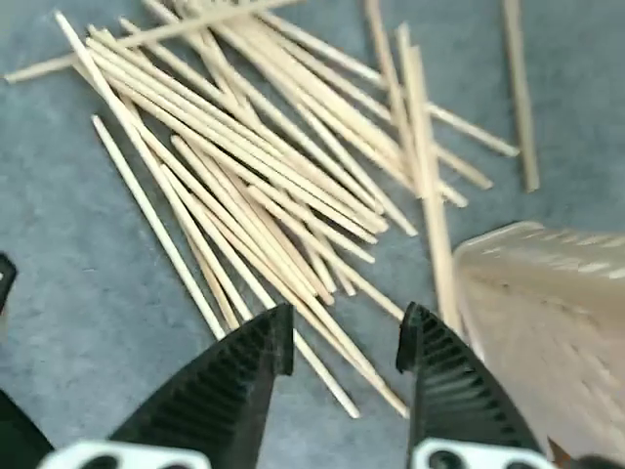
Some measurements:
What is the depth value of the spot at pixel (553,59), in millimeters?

approx. 298mm

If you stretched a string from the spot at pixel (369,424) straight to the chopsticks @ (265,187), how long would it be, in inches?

approx. 6.6in

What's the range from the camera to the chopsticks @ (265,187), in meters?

approx. 0.270m

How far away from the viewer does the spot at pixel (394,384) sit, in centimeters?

approx. 29.0cm

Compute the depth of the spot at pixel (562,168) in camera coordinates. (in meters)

approx. 0.301m

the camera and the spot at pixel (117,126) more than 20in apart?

no

